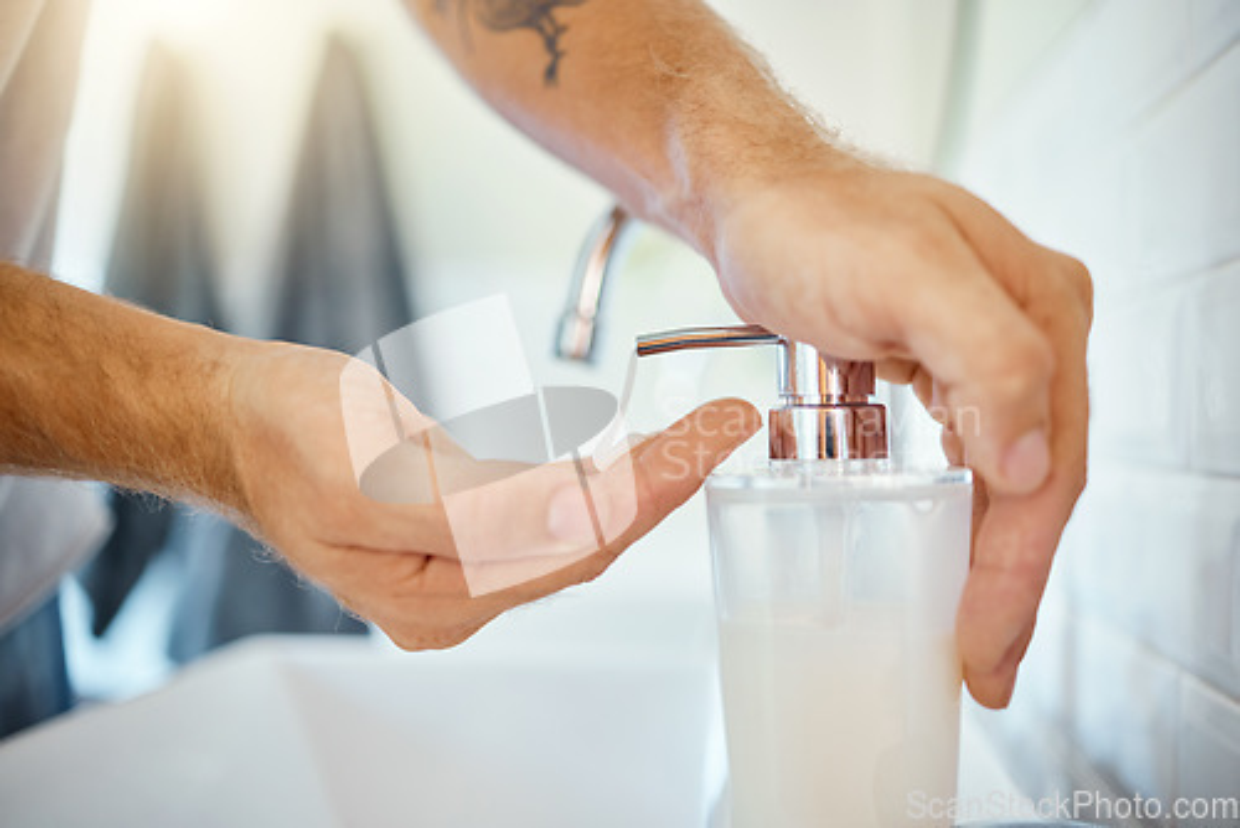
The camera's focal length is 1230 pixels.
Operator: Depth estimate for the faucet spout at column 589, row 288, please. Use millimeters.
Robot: From where the picture was taken, the faucet spout at column 589, row 288 is about 515 millimeters away.
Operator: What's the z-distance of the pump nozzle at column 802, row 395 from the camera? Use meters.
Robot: In camera coordinates, the pump nozzle at column 802, row 395 has a depth of 0.400 meters.
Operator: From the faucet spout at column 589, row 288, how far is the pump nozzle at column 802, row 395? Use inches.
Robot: The Euclidean distance from the faucet spout at column 589, row 288 to the pump nozzle at column 802, row 395 measures 5.6 inches.
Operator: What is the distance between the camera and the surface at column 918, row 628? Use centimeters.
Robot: The surface at column 918, row 628 appears at a camera distance of 36.7 centimeters.
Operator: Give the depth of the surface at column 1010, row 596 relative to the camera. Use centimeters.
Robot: Relative to the camera, the surface at column 1010, row 596 sits at a depth of 38.1 centimeters.
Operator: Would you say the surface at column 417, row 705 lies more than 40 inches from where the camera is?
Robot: No.
